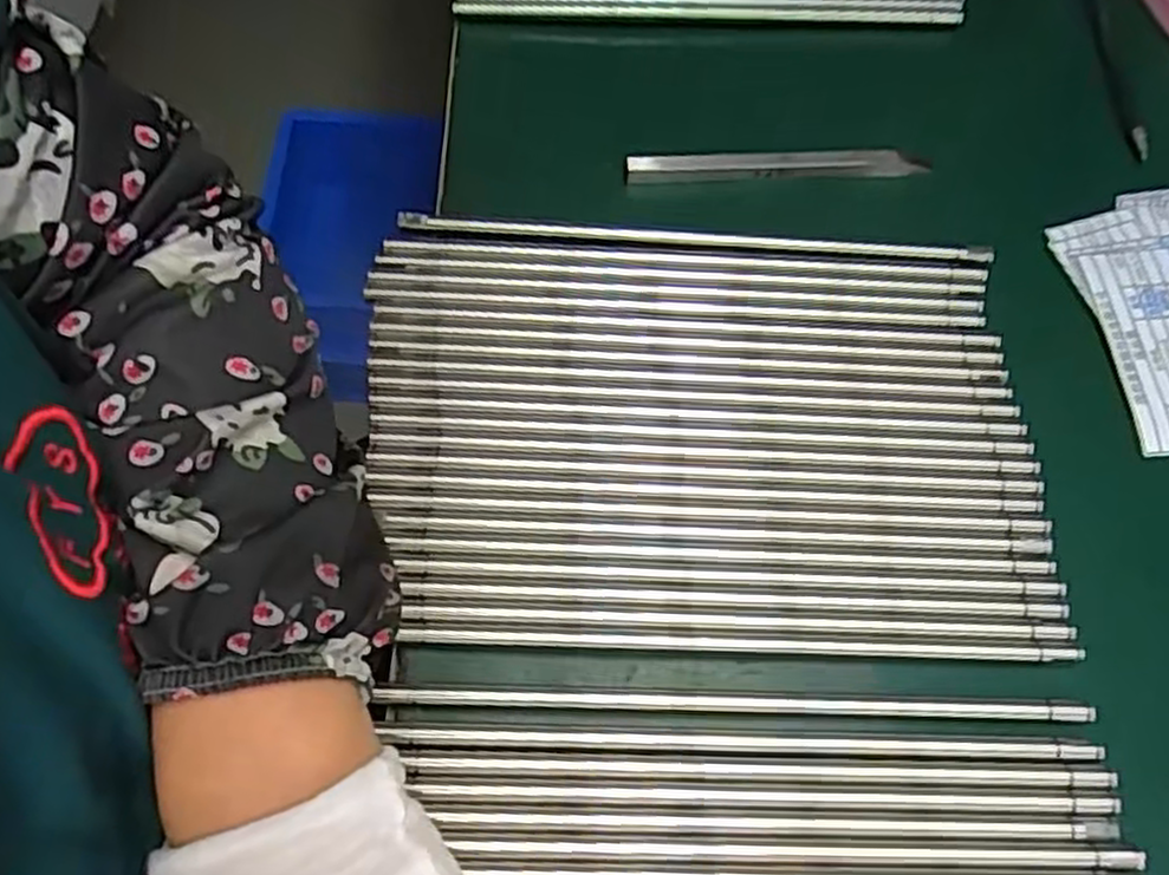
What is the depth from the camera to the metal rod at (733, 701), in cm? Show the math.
Edge pixels: (373, 697), (1097, 715)
Real span across the line of sight: about 23.5 cm
Span in the image = sqrt((1097 - 373)^2 + (715 - 697)^2) = 724 px
Focal length: about 860 px
Distance = focal length * real span / span in the image = 860 * 23.5 / 724 = 27.9 cm
